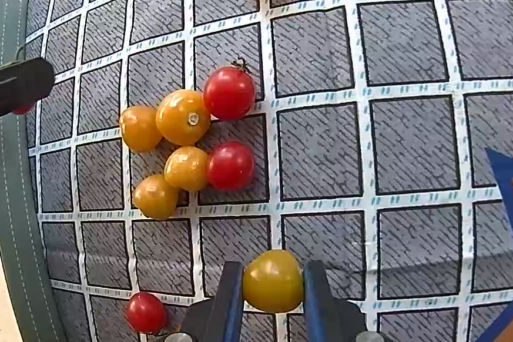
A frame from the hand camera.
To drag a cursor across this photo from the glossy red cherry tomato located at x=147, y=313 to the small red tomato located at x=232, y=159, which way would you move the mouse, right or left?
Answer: Right.
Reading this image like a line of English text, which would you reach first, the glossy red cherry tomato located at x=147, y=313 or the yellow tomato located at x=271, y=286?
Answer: The glossy red cherry tomato.
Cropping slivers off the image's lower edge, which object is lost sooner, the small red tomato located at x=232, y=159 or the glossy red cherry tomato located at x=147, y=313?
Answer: The glossy red cherry tomato.
